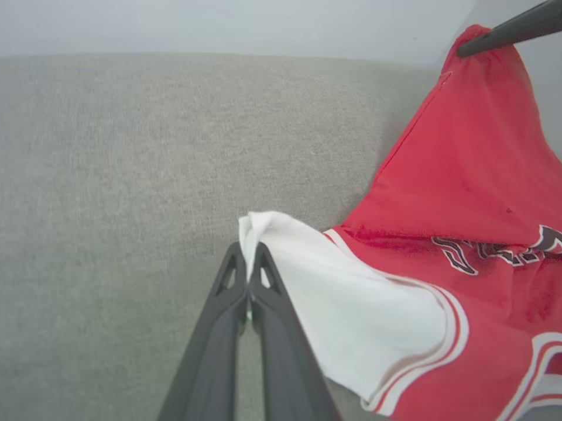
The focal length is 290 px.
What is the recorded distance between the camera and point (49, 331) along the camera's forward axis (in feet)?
0.496

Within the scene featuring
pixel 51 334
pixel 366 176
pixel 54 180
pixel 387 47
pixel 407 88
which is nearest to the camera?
pixel 51 334

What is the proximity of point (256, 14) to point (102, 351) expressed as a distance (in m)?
0.515

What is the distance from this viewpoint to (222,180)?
228 millimetres

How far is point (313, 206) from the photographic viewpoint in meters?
0.233

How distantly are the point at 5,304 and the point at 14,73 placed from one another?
25.3cm

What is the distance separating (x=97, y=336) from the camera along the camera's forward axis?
0.156m

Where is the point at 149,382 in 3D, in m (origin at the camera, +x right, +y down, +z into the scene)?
(-0.073, 0.096, 0.153)

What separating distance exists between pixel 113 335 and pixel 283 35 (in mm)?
535

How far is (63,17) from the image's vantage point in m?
0.357

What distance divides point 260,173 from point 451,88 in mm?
206

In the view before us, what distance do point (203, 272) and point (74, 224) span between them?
96 millimetres

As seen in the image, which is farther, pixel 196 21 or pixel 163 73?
pixel 196 21

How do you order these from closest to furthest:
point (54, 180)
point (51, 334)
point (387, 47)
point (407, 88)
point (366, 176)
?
point (51, 334)
point (54, 180)
point (366, 176)
point (407, 88)
point (387, 47)

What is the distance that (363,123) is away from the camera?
0.991 feet

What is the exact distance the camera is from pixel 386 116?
0.318 m

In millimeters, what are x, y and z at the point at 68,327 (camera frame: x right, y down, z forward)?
(-123, 68, 154)

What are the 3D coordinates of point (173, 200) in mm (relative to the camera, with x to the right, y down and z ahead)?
(-80, -7, 209)

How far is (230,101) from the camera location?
285 mm

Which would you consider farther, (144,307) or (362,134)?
(362,134)

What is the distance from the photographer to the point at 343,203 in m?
0.242

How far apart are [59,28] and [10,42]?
2.86 inches
